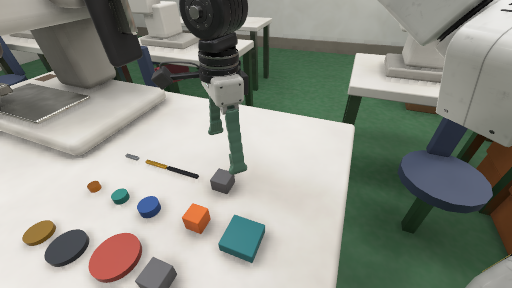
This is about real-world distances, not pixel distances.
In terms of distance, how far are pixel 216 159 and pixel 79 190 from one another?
0.395 metres

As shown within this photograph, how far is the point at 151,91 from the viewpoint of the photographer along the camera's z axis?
3.350ft

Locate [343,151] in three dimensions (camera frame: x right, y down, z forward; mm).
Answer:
(289, 25, 762)

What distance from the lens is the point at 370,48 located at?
3.690 metres

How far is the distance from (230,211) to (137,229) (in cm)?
22.6

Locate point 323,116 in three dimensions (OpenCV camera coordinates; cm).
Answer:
(69.1, -28.2, 235.7)

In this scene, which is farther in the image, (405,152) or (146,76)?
(405,152)

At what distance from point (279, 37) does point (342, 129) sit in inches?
148.63

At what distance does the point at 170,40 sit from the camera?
6.078 feet

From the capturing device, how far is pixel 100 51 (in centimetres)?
104.2

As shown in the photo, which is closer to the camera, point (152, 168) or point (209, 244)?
point (209, 244)

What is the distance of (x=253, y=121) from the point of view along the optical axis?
0.919m

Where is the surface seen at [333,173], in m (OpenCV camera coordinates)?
(0.230, 0.088, 0.685)

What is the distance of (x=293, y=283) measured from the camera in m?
0.454

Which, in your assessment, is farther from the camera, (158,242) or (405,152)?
(405,152)

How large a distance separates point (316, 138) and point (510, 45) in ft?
1.865

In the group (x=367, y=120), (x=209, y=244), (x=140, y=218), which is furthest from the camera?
(x=367, y=120)

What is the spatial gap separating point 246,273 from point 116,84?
1.047 meters

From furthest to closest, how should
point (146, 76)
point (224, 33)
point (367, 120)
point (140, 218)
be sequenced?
point (367, 120)
point (146, 76)
point (140, 218)
point (224, 33)

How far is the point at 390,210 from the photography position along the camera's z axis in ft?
4.795

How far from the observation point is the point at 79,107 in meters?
0.921

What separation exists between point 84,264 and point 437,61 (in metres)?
1.653

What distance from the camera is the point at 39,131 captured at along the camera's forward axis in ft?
2.610
